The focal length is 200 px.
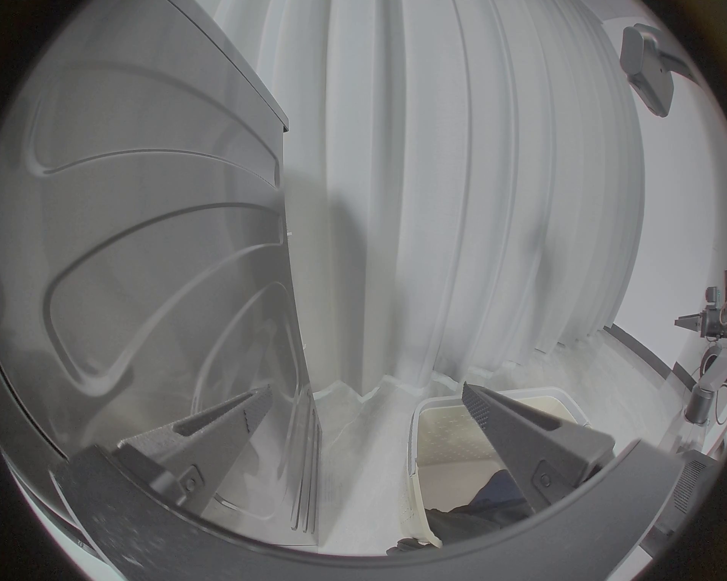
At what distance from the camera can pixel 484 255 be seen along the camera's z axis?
55.8cm

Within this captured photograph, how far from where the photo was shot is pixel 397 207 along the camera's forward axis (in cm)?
52.5

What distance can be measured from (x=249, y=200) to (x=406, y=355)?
27.18 inches

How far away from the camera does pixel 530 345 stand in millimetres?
749

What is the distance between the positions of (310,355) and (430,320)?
40.5 cm

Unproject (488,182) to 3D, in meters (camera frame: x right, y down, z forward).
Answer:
(0.369, -0.319, 0.478)

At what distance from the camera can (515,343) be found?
793mm

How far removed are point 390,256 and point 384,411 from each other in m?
0.553

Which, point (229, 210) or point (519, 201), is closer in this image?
point (229, 210)

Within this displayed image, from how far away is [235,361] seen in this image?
148 mm

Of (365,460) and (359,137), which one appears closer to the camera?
(359,137)

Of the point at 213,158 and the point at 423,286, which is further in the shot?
the point at 423,286

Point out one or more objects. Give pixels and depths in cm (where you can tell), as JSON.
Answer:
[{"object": "clothes", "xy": [486, 496]}, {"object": "basket", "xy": [448, 425], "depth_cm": 36.1}]

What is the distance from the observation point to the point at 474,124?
1.414 ft

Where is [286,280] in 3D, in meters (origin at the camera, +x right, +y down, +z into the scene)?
(-0.128, -0.017, 0.315)

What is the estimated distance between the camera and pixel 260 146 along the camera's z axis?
0.185m

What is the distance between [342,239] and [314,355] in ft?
1.264

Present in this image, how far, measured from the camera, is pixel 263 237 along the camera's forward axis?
0.219m
